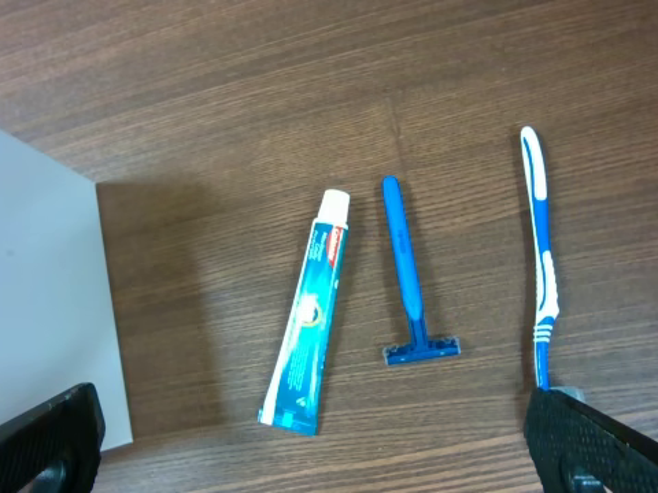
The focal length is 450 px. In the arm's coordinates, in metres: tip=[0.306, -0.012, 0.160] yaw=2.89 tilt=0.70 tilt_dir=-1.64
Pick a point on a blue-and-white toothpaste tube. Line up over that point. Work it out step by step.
Blue-and-white toothpaste tube: at (291, 406)
Where the gripper would land: (369, 379)
Error right in the picture ≈ -0.045 m
Error up in the picture ≈ -0.015 m
Picture right, in the arm's axes = (cos(yaw), sin(yaw)) = (cos(2.89), sin(2.89)) = (-0.969, 0.249)
Picture up, in the arm's axes = (-sin(yaw), cos(yaw)) = (-0.249, -0.969)
Move = error right × picture right + error up × picture up = -0.045 × (-0.969, 0.249) + (-0.015) × (-0.249, -0.969) = (0.047, 0.003) m
Goal = tip + move = (0.306, -0.012) + (0.047, 0.003) = (0.353, -0.009) m
Distance to move = √(0.047² + 0.003²) = 0.047 m
Lined up before the move (within 0.02 m)? 0.047 ≥ 0.02, so no
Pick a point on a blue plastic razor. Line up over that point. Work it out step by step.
Blue plastic razor: at (421, 349)
Where the gripper would land: (369, 379)
Error right in the picture ≈ 0.030 m
Error up in the picture ≈ 0.017 m
Picture right, in the arm's axes = (cos(yaw), sin(yaw)) = (cos(2.89), sin(2.89)) = (-0.969, 0.249)
Picture up, in the arm's axes = (-sin(yaw), cos(yaw)) = (-0.249, -0.969)
Move = error right × picture right + error up × picture up = 0.030 × (-0.969, 0.249) + 0.017 × (-0.249, -0.969) = (-0.033, -0.009) m
Goal = tip + move = (0.306, -0.012) + (-0.033, -0.009) = (0.273, -0.021) m
Distance to move = √((-0.033)² + (-0.009)²) = 0.034 m
Lined up before the move (within 0.02 m)? 0.034 ≥ 0.02, so no
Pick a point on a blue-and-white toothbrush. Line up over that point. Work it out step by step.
Blue-and-white toothbrush: at (535, 163)
Where the gripper would land: (369, 379)
Error right in the picture ≈ 0.102 m
Error up in the picture ≈ 0.125 m
Picture right, in the arm's axes = (cos(yaw), sin(yaw)) = (cos(2.89), sin(2.89)) = (-0.969, 0.249)
Picture up, in the arm's axes = (-sin(yaw), cos(yaw)) = (-0.249, -0.969)
Move = error right × picture right + error up × picture up = 0.102 × (-0.969, 0.249) + 0.125 × (-0.249, -0.969) = (-0.130, -0.096) m
Goal = tip + move = (0.306, -0.012) + (-0.130, -0.096) = (0.176, -0.108) m
Distance to move = √((-0.130)² + (-0.096)²) = 0.162 m
Lined up before the move (within 0.02 m)? 0.162 ≥ 0.02, so no
